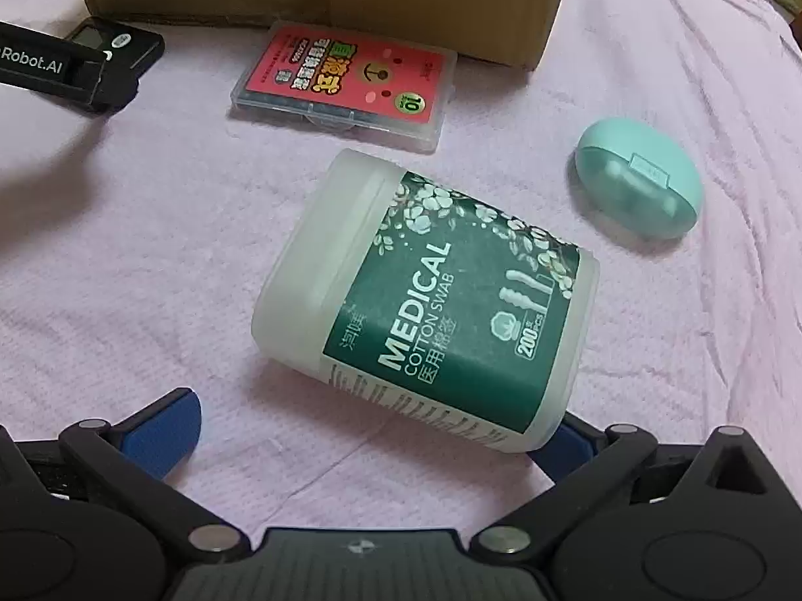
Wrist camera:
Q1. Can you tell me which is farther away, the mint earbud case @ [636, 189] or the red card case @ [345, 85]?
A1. The red card case sits farther back.

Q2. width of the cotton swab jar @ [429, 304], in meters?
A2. 0.08 meters, roughly.

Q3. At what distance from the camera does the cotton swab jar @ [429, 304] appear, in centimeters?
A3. 12 centimeters or so.

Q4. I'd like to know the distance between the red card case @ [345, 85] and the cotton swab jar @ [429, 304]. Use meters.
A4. Roughly 0.11 meters in a straight line.

